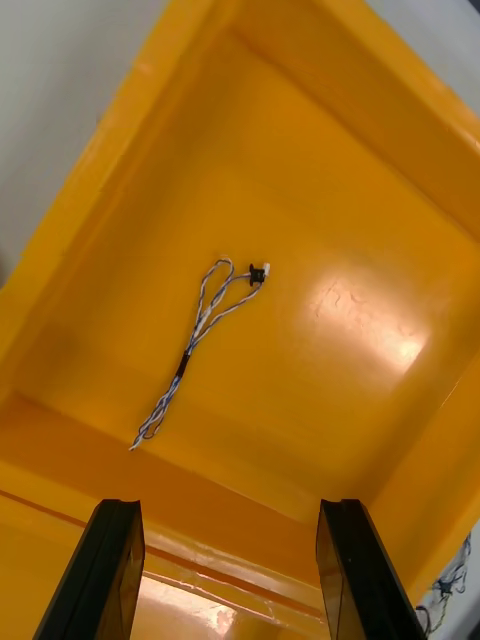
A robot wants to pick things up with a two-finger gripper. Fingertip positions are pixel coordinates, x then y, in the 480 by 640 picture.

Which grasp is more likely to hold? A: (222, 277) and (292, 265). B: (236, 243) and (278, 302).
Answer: A

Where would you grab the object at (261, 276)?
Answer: [[237, 274], [277, 273]]

